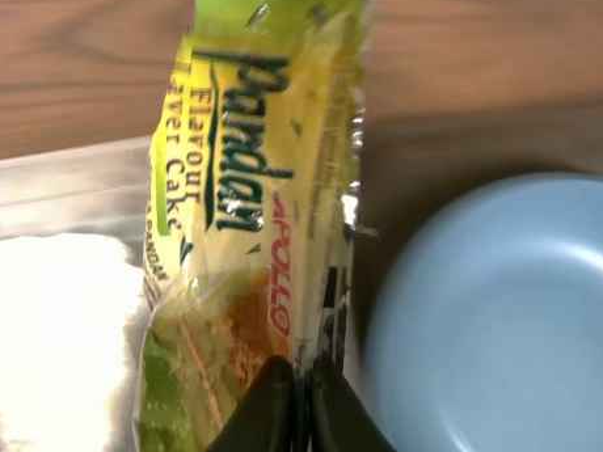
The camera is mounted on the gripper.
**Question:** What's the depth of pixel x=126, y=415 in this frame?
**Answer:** Roughly 21.1 centimetres

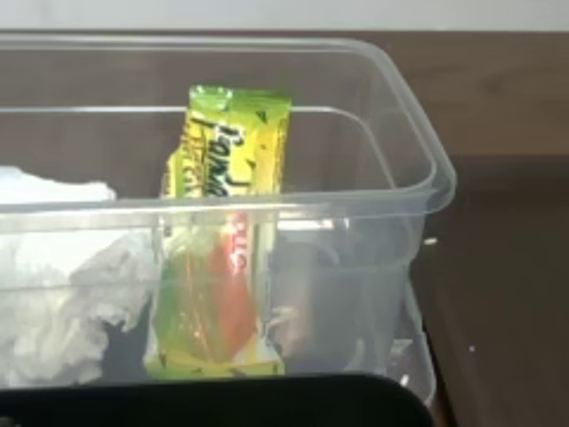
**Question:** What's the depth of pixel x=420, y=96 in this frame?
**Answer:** Roughly 52.0 centimetres

